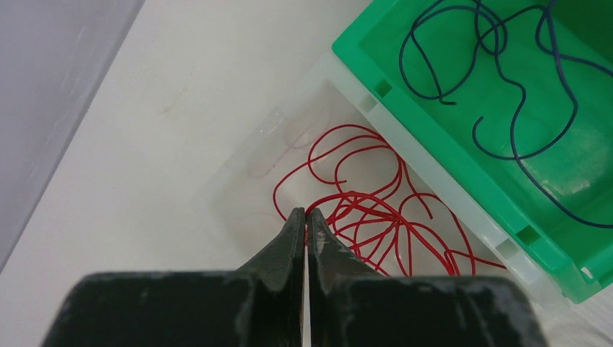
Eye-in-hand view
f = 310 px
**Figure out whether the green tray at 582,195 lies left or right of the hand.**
Right

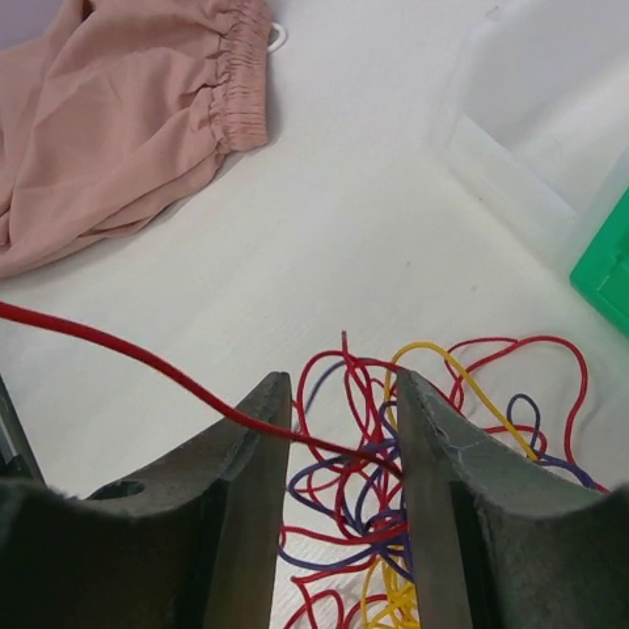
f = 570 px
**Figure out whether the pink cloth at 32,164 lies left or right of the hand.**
Left

